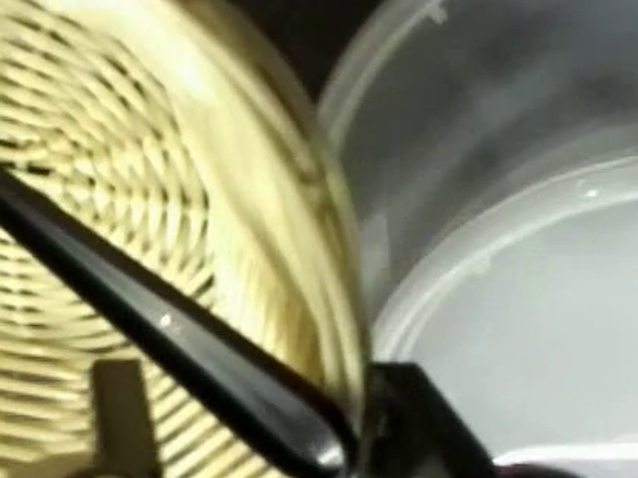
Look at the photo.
Find which of the point at (x=597, y=201) and the black spoon located at (x=134, y=293) lies farther from the camera. Answer in a sentence.
Answer: The point at (x=597, y=201) is the farther one.
Please report the distance between the lens and the point at (x=456, y=190). Report lengths in mm. Tell me briefly.
Answer: 215 mm from the camera.
Along the viewing direction, how far away is the point at (x=307, y=464)? Report lengths in mm. Tell me briefly.
Answer: 155 mm.
How far does the black spoon located at (x=134, y=293) sit from the point at (x=597, y=201)? Report lengths in mm. Answer in a sentence.
Answer: It comes to 83 mm.
